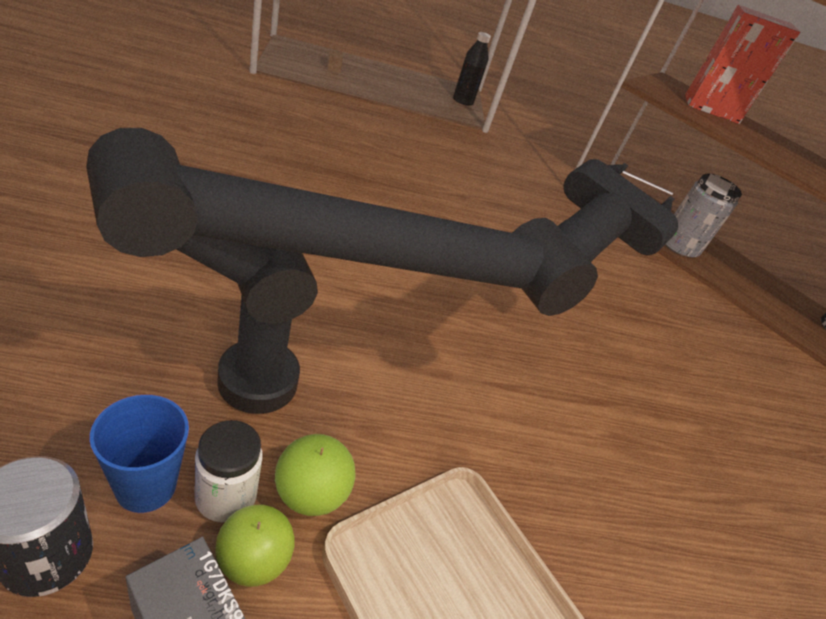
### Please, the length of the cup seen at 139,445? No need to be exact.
Roughly 11 centimeters at its longest.

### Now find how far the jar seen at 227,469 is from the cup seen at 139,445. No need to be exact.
approx 13 centimeters

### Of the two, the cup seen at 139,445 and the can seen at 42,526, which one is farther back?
The cup.

